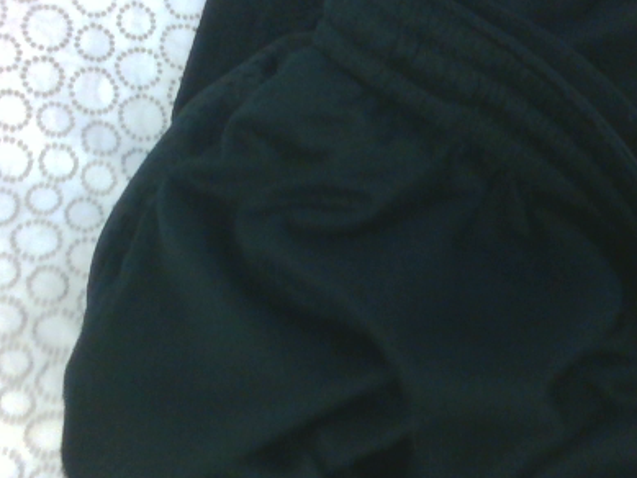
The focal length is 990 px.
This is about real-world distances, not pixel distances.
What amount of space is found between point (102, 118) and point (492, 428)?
0.632ft

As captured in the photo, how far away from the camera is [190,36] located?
1.281ft

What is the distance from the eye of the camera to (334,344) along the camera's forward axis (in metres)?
0.291

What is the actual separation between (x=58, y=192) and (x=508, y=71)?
175mm

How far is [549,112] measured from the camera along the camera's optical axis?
1.025 feet

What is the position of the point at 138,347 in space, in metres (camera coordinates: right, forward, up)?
(-0.055, 0.306, -0.033)

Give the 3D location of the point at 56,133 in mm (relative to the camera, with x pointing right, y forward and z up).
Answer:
(-98, 381, 40)

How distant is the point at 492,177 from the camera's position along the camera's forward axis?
31.7cm

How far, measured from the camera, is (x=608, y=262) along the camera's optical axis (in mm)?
315

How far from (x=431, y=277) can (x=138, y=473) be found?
0.342 feet

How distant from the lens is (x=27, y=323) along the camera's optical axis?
368 mm

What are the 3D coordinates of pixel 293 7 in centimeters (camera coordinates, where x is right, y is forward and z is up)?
(-1.0, 39.5, 9.1)

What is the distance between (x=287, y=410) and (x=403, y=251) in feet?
0.199

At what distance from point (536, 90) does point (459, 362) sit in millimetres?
90

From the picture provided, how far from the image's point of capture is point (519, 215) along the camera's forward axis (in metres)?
0.316

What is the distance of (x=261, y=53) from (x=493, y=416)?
0.151 meters

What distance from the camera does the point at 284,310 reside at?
0.297 metres

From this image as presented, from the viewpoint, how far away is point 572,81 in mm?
343
